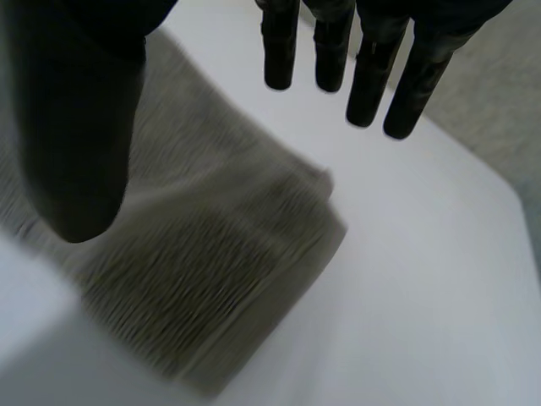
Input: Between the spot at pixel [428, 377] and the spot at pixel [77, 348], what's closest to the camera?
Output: spot at pixel [77, 348]
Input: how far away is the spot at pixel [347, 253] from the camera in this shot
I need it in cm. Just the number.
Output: 25.4
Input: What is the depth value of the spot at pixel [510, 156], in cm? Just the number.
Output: 56.1
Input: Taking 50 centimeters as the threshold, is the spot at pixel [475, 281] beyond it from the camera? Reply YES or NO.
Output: NO
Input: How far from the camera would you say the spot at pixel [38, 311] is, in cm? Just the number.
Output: 14.1
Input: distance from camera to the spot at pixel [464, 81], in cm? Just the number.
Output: 53.9
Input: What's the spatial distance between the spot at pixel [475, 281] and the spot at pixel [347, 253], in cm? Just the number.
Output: 16.0
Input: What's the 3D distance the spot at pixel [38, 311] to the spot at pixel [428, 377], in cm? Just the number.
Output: 23.0
